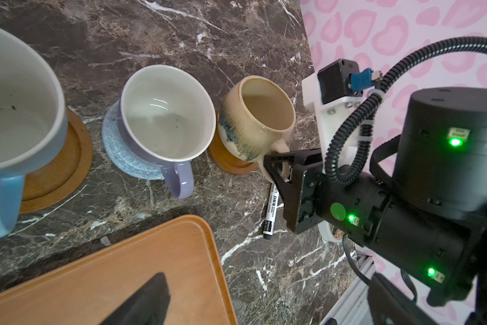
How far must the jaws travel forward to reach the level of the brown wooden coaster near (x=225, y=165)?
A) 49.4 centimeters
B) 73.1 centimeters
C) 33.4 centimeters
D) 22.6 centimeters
D) 22.6 centimeters
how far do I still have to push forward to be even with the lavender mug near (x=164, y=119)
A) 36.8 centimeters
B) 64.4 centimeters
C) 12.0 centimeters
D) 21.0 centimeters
D) 21.0 centimeters
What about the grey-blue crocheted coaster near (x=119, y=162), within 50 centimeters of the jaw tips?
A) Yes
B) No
A) Yes
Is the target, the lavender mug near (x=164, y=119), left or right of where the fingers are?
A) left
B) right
A) left
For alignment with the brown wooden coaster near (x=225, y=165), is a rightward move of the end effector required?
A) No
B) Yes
A) No
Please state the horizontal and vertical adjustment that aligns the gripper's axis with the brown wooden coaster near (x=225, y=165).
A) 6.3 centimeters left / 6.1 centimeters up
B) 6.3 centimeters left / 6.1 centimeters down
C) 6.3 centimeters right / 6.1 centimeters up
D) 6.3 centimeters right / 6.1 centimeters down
B) 6.3 centimeters left / 6.1 centimeters down
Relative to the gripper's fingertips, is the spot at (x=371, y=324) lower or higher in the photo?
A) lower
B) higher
A) lower
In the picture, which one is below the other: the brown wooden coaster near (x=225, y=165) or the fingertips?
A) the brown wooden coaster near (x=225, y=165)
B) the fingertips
B) the fingertips
